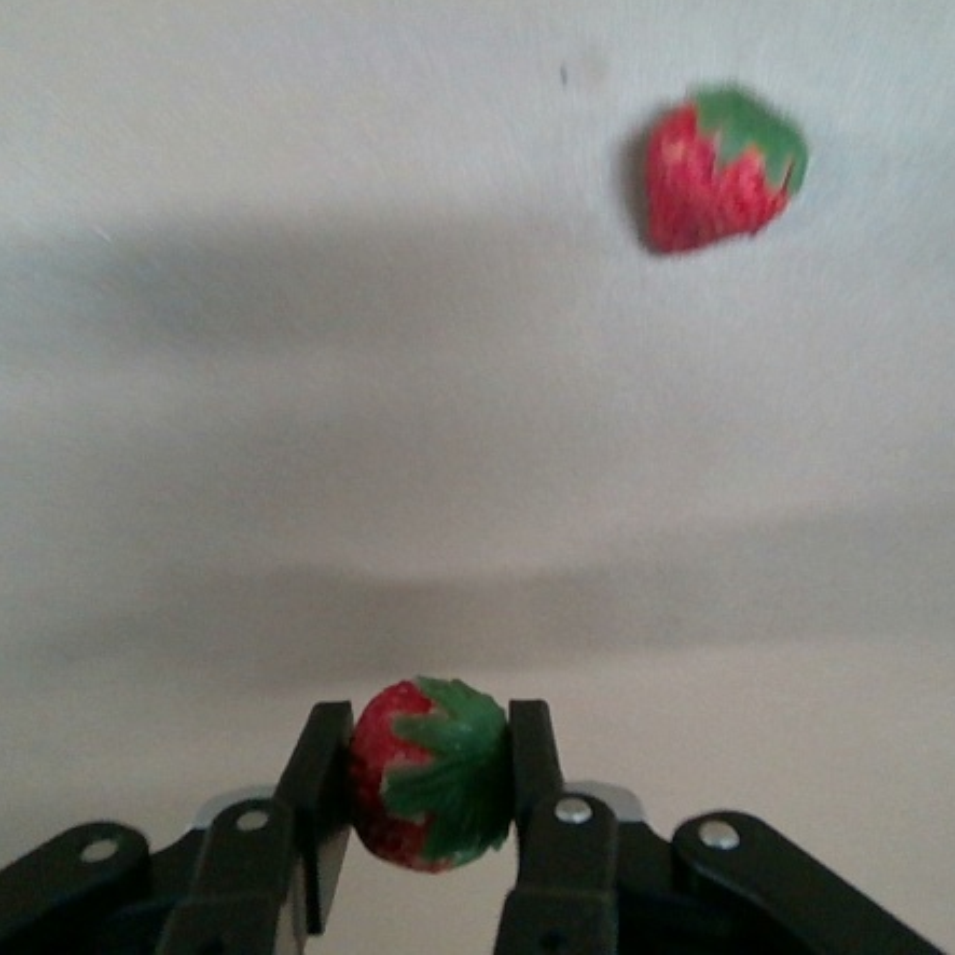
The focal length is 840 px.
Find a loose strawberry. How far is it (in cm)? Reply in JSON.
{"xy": [718, 171], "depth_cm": 16.5}
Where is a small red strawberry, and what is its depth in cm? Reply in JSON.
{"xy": [432, 779], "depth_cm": 14.0}
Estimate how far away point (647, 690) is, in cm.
22.3
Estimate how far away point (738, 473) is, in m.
0.206
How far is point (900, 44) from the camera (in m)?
0.180
